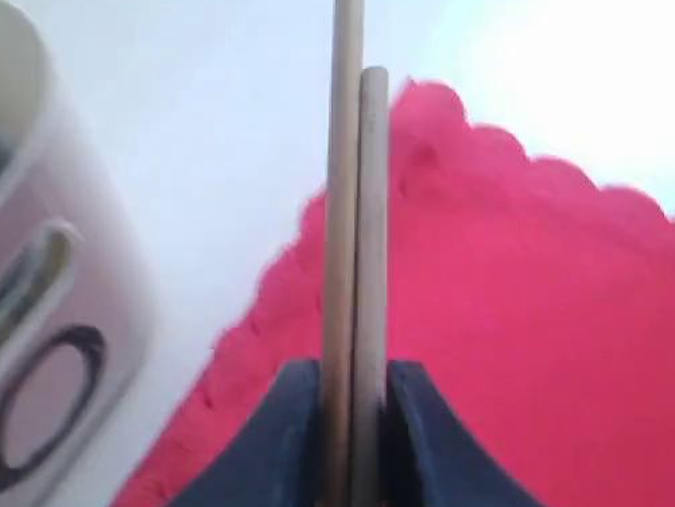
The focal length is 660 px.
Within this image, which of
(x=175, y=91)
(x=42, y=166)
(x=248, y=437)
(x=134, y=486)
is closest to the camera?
(x=248, y=437)

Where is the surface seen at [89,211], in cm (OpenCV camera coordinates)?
(-8.4, -1.5, 22.8)

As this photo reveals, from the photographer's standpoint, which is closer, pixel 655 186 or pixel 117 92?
pixel 655 186

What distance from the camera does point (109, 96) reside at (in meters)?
0.40

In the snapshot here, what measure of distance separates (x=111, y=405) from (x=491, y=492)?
25.5 cm

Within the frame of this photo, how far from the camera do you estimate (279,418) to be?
0.09 metres

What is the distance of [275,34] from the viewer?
42.2 cm

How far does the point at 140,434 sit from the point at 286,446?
0.23 m

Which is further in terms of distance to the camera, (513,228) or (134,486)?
(513,228)

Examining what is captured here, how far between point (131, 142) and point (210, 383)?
0.16 m

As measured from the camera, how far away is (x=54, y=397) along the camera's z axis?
255mm

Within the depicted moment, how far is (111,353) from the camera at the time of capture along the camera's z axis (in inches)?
10.99

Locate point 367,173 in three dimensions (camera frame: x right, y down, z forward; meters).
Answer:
(0.005, -0.014, 0.116)

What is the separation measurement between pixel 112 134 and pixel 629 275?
0.29 meters

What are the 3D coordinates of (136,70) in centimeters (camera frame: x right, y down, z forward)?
(-12.3, -11.2, 41.0)

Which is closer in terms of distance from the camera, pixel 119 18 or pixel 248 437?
pixel 248 437

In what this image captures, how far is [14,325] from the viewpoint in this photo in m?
0.22

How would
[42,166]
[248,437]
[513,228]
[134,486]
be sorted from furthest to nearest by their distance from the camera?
[513,228] > [134,486] > [42,166] > [248,437]

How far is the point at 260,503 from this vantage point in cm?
7.4

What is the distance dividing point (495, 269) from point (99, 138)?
23.4cm

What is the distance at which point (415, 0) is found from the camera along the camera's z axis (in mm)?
431

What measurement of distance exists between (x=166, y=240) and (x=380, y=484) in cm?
26.7

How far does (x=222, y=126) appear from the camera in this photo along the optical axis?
0.39 meters
